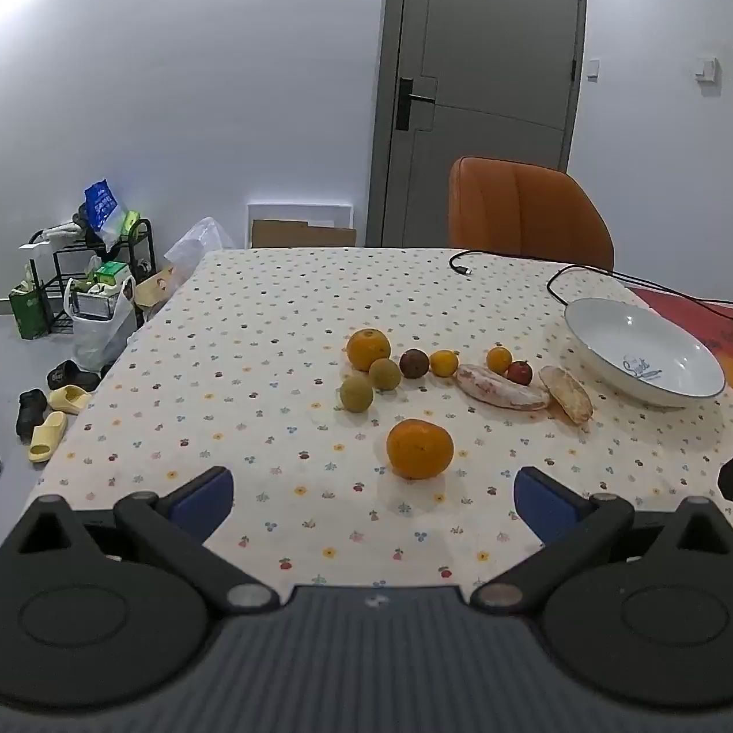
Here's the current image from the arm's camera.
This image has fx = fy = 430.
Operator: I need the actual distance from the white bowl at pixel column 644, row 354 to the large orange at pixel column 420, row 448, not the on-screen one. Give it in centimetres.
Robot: 35.9 cm
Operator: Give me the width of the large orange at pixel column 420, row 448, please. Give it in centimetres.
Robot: 4.5 cm
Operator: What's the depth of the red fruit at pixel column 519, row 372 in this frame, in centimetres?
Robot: 37.9 cm
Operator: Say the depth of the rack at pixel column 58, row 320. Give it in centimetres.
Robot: 176.1 cm
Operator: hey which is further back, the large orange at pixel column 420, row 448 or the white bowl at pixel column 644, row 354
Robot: the white bowl
